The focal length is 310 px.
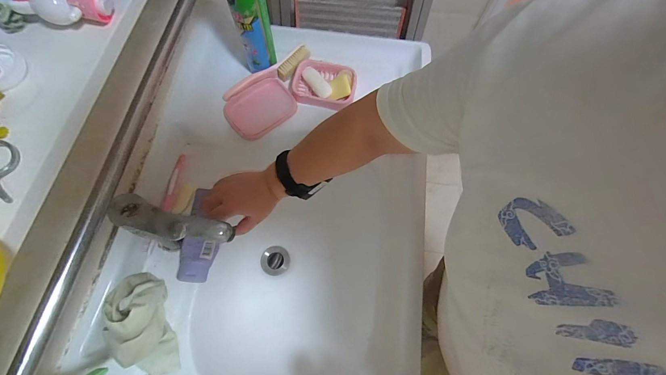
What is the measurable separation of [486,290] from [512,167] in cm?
9.9

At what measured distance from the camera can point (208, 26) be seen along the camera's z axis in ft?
2.023

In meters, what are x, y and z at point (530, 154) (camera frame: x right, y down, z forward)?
(0.136, -0.023, 0.214)

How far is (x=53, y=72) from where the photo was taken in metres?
0.244

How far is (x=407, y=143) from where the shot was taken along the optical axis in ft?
1.137

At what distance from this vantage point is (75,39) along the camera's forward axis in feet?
0.855

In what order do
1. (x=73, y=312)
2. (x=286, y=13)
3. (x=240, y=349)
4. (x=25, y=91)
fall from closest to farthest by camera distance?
(x=25, y=91) → (x=73, y=312) → (x=240, y=349) → (x=286, y=13)

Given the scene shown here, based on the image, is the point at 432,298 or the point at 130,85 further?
the point at 432,298

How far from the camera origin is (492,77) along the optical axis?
22.4 cm

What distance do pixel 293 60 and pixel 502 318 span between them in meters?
0.564

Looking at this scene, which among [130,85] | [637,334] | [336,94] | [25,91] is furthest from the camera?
[336,94]

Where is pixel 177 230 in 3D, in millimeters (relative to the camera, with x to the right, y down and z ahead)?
(-184, 50, 366)

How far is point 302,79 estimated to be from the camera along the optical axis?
0.631 metres

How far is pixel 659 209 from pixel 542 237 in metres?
0.062

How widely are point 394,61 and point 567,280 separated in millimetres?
573

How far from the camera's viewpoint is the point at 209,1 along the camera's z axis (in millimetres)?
628

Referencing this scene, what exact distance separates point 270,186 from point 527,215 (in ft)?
1.165

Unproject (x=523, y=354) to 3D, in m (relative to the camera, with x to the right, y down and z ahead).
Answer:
(0.131, 0.115, 0.214)

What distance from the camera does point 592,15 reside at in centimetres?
18.3

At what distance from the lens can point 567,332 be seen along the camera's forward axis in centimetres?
19.2

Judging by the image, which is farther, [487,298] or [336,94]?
[336,94]

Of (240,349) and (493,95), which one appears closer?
(493,95)

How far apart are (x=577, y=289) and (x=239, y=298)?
53.9cm
